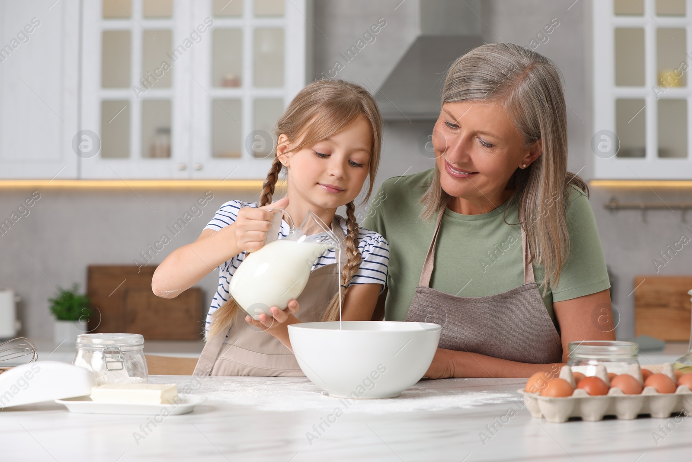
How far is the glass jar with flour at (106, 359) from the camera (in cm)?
218.7
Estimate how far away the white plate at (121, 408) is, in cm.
209.0
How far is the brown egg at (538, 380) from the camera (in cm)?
211.5
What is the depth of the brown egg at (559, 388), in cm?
206.5
